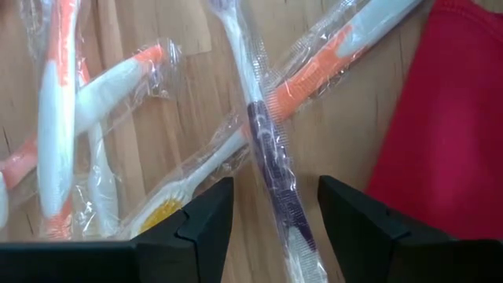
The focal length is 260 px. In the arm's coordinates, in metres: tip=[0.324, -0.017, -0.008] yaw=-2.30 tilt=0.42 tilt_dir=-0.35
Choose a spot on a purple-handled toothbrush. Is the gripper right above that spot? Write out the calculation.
Purple-handled toothbrush: pixel (271, 168)
Going straight down, the gripper lands at: (281, 184)
Error right in the image ≈ -0.002 m
Error up in the image ≈ 0.007 m
Image right, in the arm's axes = (cos(yaw), sin(yaw)) = (cos(-2.30), sin(-2.30)) = (-0.666, -0.746)
Image up, in the arm's axes = (-sin(yaw), cos(yaw)) = (0.746, -0.666)
Move = error right · image right + error up · image up = -0.002 · (-0.666, -0.746) + 0.007 · (0.746, -0.666) = (0.007, -0.003) m
Goal = tip + move = (0.324, -0.017) + (0.007, -0.003) = (0.331, -0.020) m
Distance to move = √(0.007² + (-0.003)²) = 0.008 m
Lined up (within 0.02 m)? 0.008 < 0.02, so yes
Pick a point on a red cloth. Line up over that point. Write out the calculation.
Red cloth: pixel (452, 118)
Going straight down, the gripper lands at: (281, 184)
Error right in the image ≈ 0.062 m
Error up in the image ≈ 0.026 m
Image right, in the arm's axes = (cos(yaw), sin(yaw)) = (cos(-2.30), sin(-2.30)) = (-0.666, -0.746)
Image up, in the arm's axes = (-sin(yaw), cos(yaw)) = (0.746, -0.666)
Move = error right · image right + error up · image up = 0.062 · (-0.666, -0.746) + 0.026 · (0.746, -0.666) = (-0.022, -0.064) m
Goal = tip + move = (0.324, -0.017) + (-0.022, -0.064) = (0.302, -0.081) m
Distance to move = √((-0.022)² + (-0.064)²) = 0.068 m
Lined up before moving (within 0.02 m)? 0.068 ≥ 0.02, so no
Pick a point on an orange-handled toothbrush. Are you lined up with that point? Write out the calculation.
Orange-handled toothbrush: pixel (330, 58)
Going straight down, the gripper lands at: (281, 184)
Error right in the image ≈ 0.020 m
Error up in the image ≈ 0.051 m
Image right, in the arm's axes = (cos(yaw), sin(yaw)) = (cos(-2.30), sin(-2.30)) = (-0.666, -0.746)
Image up, in the arm's axes = (-sin(yaw), cos(yaw)) = (0.746, -0.666)
Move = error right · image right + error up · image up = 0.020 · (-0.666, -0.746) + 0.051 · (0.746, -0.666) = (0.025, -0.049) m
Goal = tip + move = (0.324, -0.017) + (0.025, -0.049) = (0.349, -0.066) m
Distance to move = √(0.025² + (-0.049)²) = 0.055 m
Lined up (within 0.02 m)? 0.055 ≥ 0.02, so no
